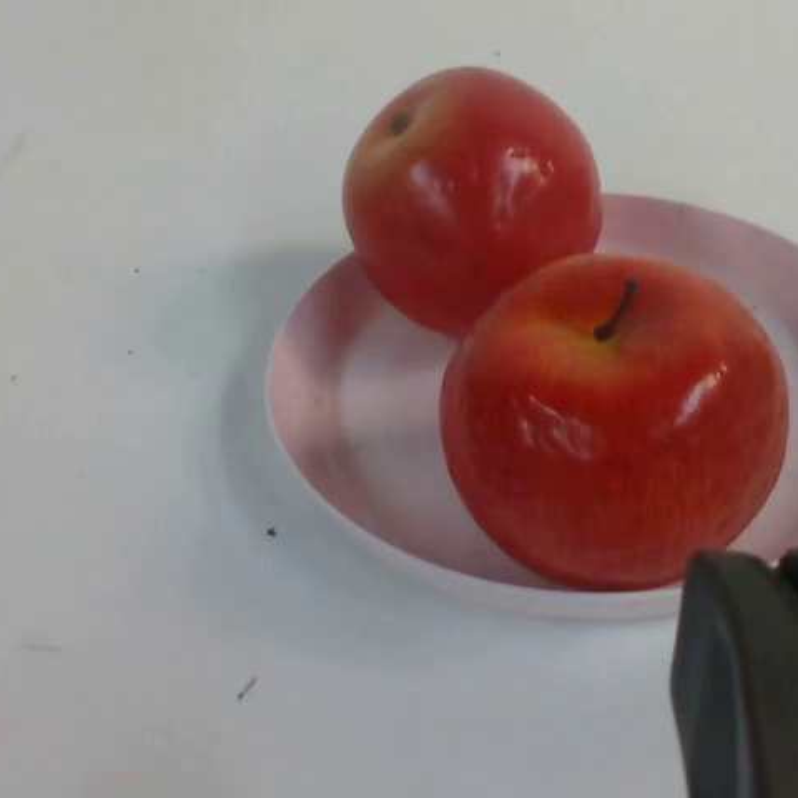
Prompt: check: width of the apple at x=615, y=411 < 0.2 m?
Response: Yes

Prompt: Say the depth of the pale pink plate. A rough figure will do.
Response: 0.33 m or so.

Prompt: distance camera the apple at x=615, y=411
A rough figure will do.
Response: 0.23 m from the camera.

